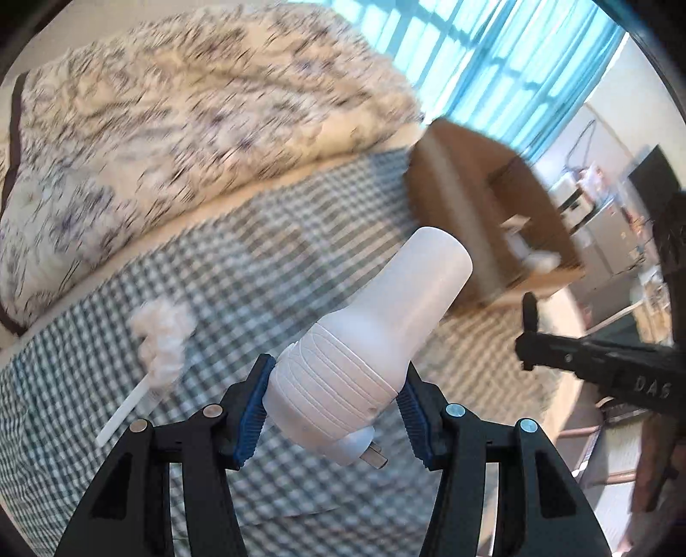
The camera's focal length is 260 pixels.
Prompt: Quick one: depth of point (275, 188) (cm)?
Response: Approximately 35.7cm.

Prompt: Which has more distance from the camera: point (317, 518) or point (179, 434)?
Response: Point (317, 518).

Prompt: I'm checking: point (225, 182) further than 25cm from the camera?
Response: Yep.

Prompt: Say the depth of point (173, 203). [cm]
Response: Approximately 28.0cm.

Prompt: what is distance of point (250, 211) to the camera
[cm]
Response: Approximately 33.2cm.

